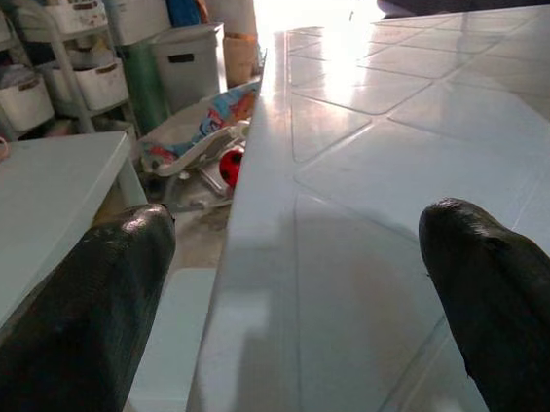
Q: Can you tell if the spot at (405, 368) is closer to the camera than the spot at (320, 277)?
A: Yep
Q: I'm wondering how far the spot at (231, 122) is from the spot at (11, 81). Report lengths in meters. Number only.
A: 0.782
Q: Please determine how far apart the spot at (115, 261) and the spot at (405, 368) are. Report lengths in meters. Number only.
A: 0.087
Q: Estimate the true distance between the spot at (502, 397) and the spot at (181, 162). Report lengths in meters. Number only.
A: 1.336
